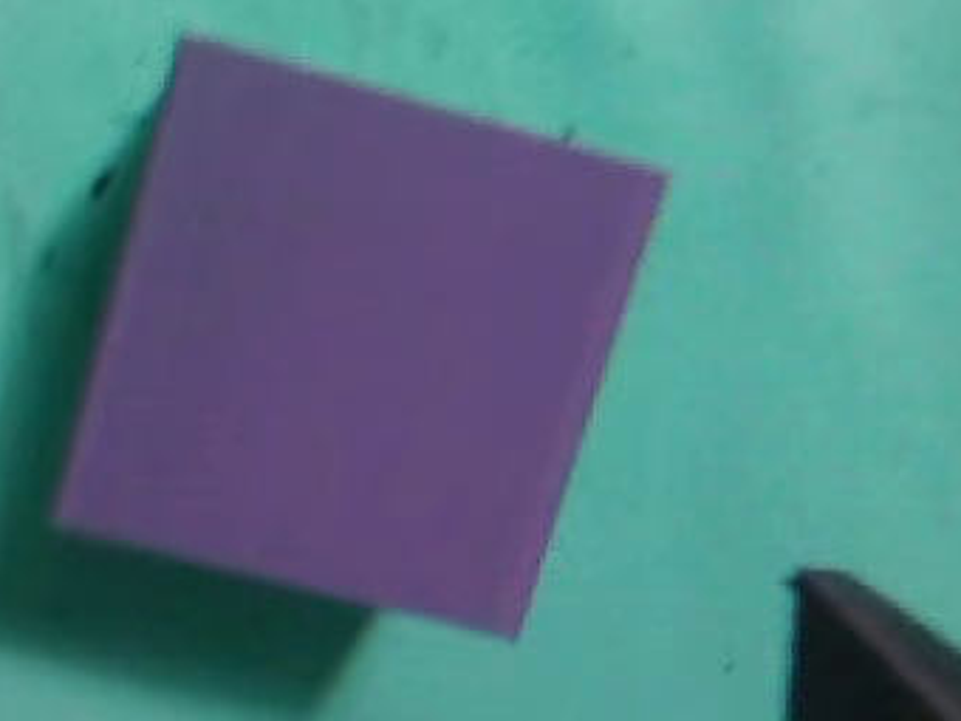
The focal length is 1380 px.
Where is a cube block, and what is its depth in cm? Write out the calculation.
Position in the image: (366, 329)
Endpoints: (289, 585), (425, 106)
Size in the image = sqrt((425 - 289)^2 + (585 - 106)^2) = 498 px
Actual size: about 5.4 cm
Depth = focal length * actual size / size in the image = 1380 * 5.4 / 498 = 15.0 cm
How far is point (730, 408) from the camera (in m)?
0.21
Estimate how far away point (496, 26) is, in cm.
19.8
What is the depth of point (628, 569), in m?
0.21
